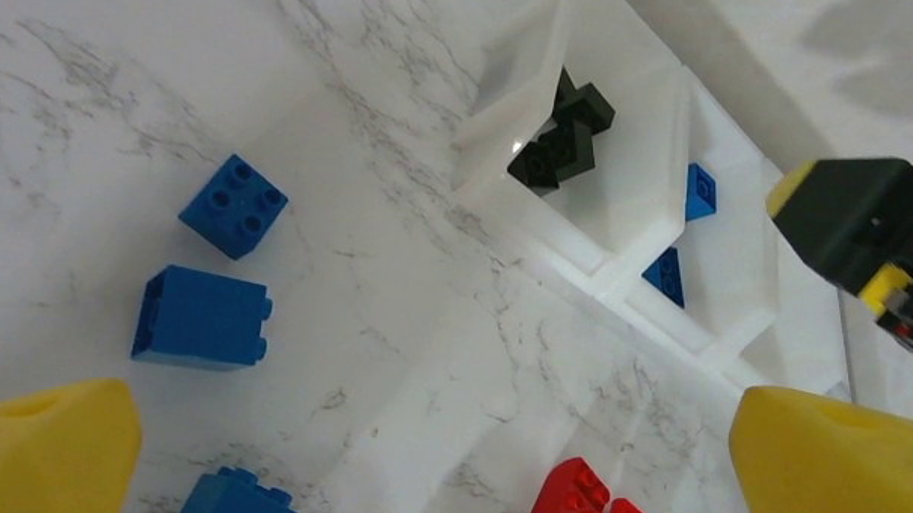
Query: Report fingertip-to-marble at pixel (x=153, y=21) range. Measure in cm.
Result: 24.6 cm
